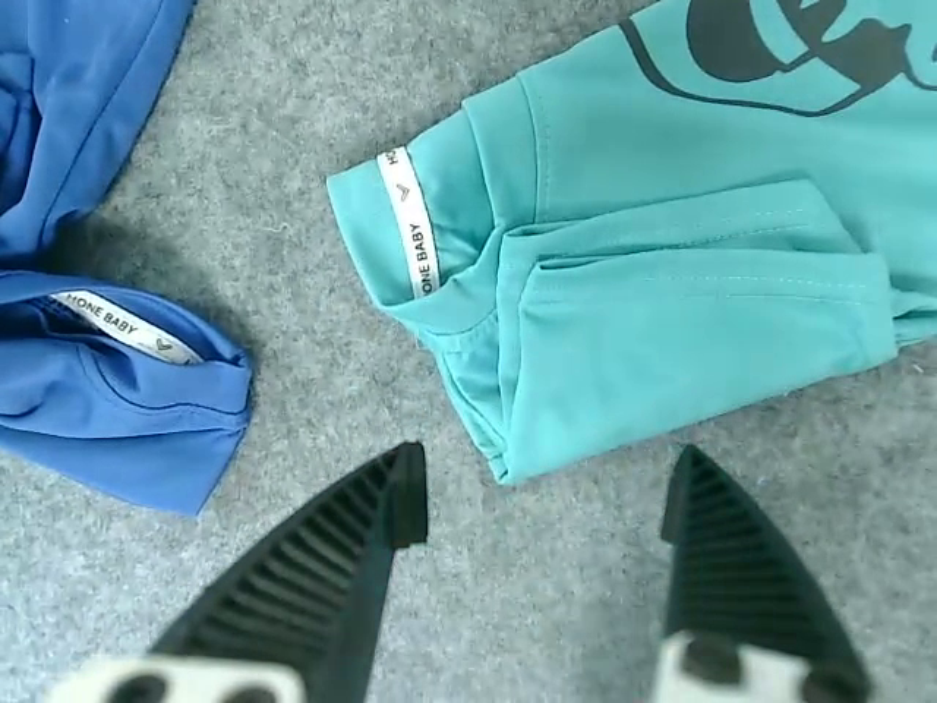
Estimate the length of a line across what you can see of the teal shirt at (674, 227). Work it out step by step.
Actual size ≈ 12.9 cm
Edge pixels: (609, 28), (733, 408)
Apparent size = √((733 − 609)² + (408 − 28)²) = 400 px
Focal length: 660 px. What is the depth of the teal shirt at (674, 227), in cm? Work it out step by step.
Depth = focal length × actual size / apparent size = 660 × 12.9 / 400 = 21.3 cm
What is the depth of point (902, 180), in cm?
21.4
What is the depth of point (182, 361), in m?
0.222
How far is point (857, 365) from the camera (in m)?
0.224
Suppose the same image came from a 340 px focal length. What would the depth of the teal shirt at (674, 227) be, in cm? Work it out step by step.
Depth = focal length × actual size / apparent size = 340 × 12.9 / 400 = 11.0 cm
